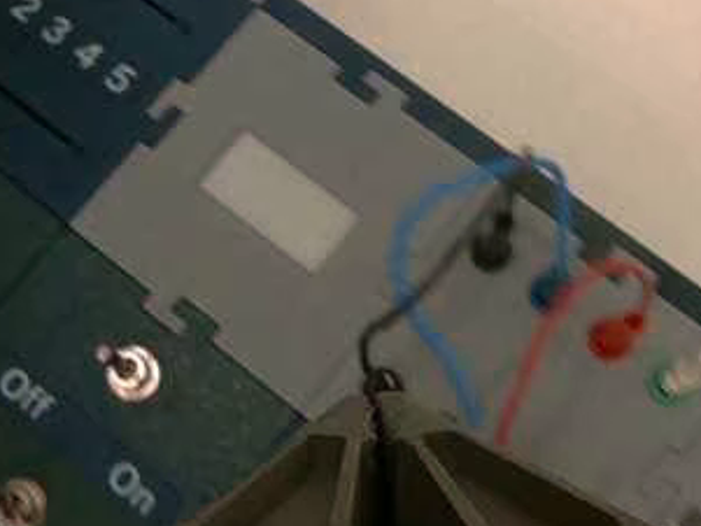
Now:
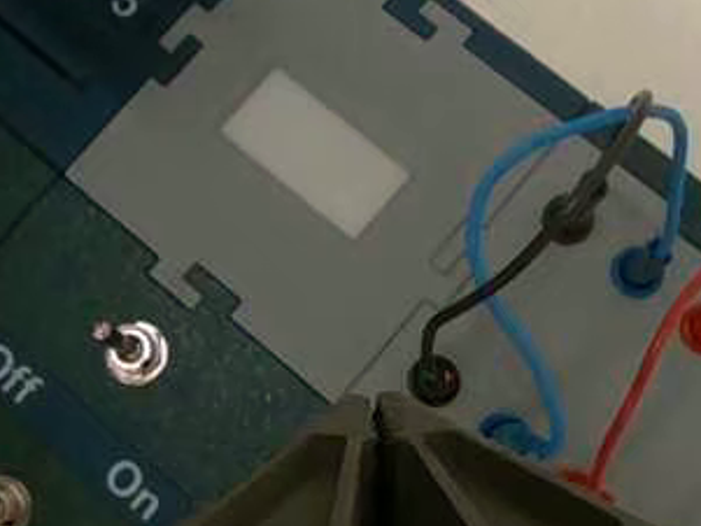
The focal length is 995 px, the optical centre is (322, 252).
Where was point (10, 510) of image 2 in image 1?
[28, 508]
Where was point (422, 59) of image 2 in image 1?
[367, 120]
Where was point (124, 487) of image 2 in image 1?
[124, 486]
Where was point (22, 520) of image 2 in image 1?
[38, 516]
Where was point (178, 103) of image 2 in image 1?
[163, 162]
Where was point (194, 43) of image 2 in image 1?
[176, 112]
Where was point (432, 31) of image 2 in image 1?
[374, 97]
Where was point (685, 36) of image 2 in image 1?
[605, 90]
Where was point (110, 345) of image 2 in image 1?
[111, 367]
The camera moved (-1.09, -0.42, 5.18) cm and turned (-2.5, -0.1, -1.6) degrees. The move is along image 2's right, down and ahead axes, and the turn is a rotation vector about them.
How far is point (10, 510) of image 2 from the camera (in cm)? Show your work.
Match in image 1: (28, 508)
Lens distortion: small
With the camera's turn undone = (28, 508) rotated by (2.5, 0.1, 1.6) degrees = (26, 454)
Disparity in y = 454 - 510 = -56 px
Pixels from centre = 454 - 252 = 202 px
Depth = (focal length × move down - pixels from centre × move ahead) / disparity = (995 × (-0.42) - 202 × 5.18) / (-56) = (-417.9 - 1046.36) / (-56) = -1464.26 / (-56) = 26.1 cm
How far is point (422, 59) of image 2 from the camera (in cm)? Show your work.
Match in image 1: (367, 120)
Lens distortion: small
With the camera's turn undone = (367, 120) rotated by (2.5, 0.1, 1.6) degrees = (373, 77)
Disparity in x = 373 - 422 = -49 px
Pixels from centre = 373 - 322 = 51 px
Depth = (focal length × move right - pixels from centre × move ahead) / disparity = (995 × (-1.09) - 51 × 5.18) / (-49) = (-1084.55 - 264.18) / (-49) = -1348.73 / (-49) = 27.5 cm
